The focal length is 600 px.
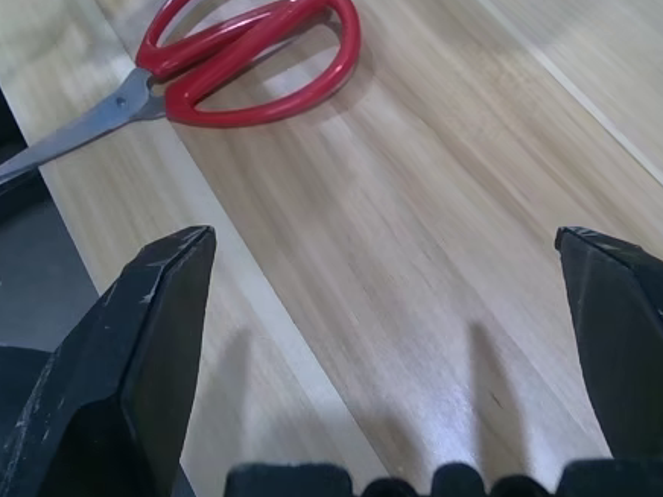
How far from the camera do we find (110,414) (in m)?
0.079

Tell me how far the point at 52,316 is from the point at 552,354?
800mm

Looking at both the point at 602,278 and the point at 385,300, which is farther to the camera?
the point at 385,300

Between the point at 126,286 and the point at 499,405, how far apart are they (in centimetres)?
12.8

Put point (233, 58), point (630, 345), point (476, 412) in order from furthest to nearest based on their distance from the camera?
point (233, 58)
point (476, 412)
point (630, 345)

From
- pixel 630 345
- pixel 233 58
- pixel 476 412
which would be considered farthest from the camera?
pixel 233 58

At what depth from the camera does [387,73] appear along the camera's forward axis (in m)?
0.235

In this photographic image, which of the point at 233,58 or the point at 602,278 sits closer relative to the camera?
the point at 602,278

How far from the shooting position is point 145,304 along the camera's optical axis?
0.307ft

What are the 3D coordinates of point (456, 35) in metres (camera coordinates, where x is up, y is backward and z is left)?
(0.087, -0.239, -0.051)

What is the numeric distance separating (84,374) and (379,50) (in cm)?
19.3

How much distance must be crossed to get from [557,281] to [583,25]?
11.2cm

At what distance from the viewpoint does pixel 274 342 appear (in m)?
0.198

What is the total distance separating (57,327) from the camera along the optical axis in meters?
0.838

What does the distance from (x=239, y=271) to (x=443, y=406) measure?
3.16 inches

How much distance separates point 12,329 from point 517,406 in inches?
32.65

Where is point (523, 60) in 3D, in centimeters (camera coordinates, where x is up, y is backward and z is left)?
(7.5, -23.2, -7.6)

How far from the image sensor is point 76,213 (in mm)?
223

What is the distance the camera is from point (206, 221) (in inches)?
8.54

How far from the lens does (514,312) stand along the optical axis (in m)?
0.195

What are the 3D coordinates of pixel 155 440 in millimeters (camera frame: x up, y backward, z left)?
(-28, -89, 25)

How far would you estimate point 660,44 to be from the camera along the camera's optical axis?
9.00 inches

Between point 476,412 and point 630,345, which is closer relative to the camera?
point 630,345
